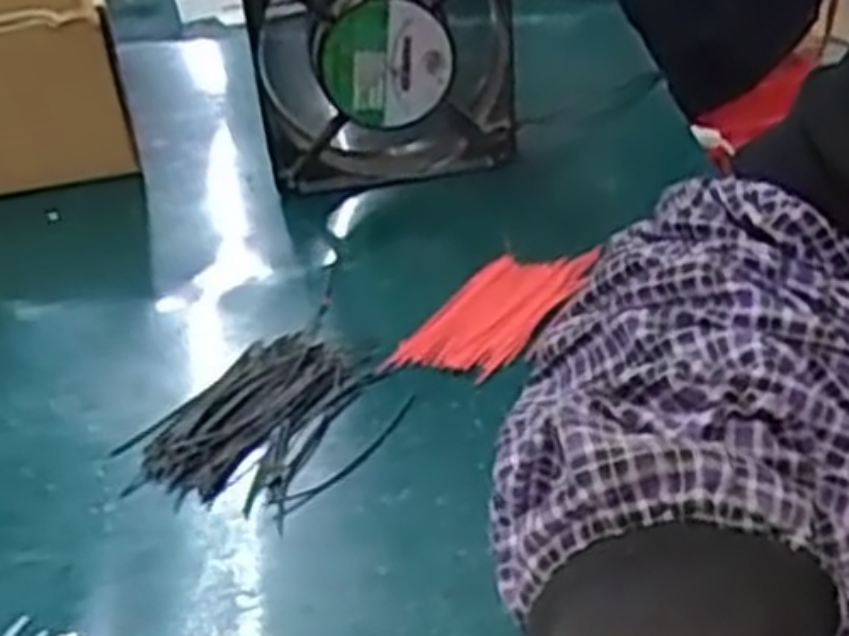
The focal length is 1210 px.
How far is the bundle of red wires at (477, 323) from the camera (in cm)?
49.8
